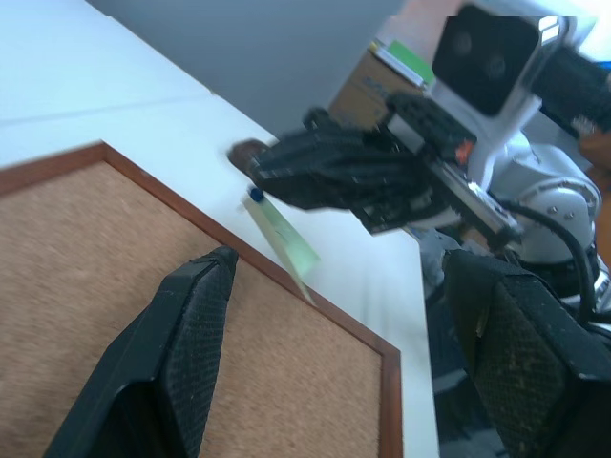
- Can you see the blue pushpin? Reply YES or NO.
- YES
